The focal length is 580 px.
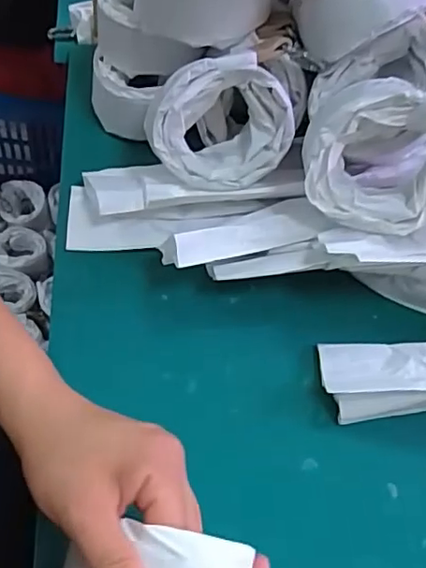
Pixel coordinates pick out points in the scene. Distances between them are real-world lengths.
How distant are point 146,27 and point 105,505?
32.5cm

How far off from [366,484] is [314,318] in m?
0.118

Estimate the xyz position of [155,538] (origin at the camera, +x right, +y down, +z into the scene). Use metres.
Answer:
(-0.026, 0.110, 0.255)

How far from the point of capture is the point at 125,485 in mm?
264

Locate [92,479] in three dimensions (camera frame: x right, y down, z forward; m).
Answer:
(-0.056, 0.090, 0.266)

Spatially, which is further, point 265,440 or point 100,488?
point 265,440

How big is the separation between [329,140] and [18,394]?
0.243 meters

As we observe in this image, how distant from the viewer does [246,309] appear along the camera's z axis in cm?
44.3

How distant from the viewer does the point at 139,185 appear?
441 mm

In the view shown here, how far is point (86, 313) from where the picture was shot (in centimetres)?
41.4

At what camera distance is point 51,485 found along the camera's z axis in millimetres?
268

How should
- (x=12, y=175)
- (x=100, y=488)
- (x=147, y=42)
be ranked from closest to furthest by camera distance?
(x=100, y=488), (x=147, y=42), (x=12, y=175)

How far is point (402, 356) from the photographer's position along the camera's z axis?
16.51 inches

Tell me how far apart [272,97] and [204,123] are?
0.065 meters

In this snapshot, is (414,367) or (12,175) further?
(12,175)

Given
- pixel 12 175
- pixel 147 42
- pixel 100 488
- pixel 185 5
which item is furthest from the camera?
pixel 12 175

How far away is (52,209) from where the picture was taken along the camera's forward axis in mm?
1043

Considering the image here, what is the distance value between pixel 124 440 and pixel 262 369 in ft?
0.541

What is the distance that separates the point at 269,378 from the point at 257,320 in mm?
46

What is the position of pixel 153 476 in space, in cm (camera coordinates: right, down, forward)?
(-2.8, 8.7, 26.4)

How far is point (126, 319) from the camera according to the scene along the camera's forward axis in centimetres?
41.9

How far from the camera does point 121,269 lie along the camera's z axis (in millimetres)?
437

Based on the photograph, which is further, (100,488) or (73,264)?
(73,264)
